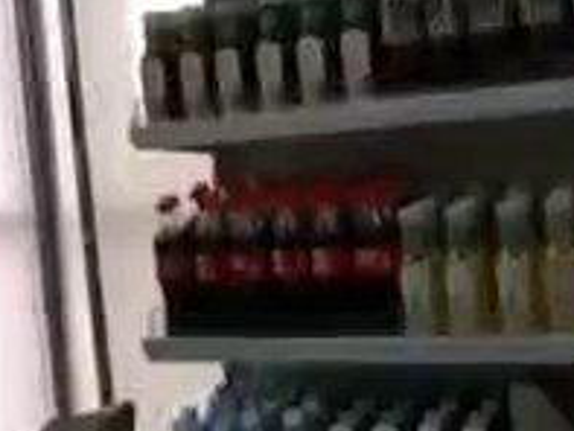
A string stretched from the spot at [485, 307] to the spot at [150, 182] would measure 3.7ft.
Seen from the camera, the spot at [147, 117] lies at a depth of 5.5ft.
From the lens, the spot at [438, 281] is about 4.7ft away.
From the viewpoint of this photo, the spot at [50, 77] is 8.0ft away.
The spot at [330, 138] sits 5.9ft from the camera.
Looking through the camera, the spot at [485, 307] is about 4.7ft away.
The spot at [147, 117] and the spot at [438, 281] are 1.9ft apart.
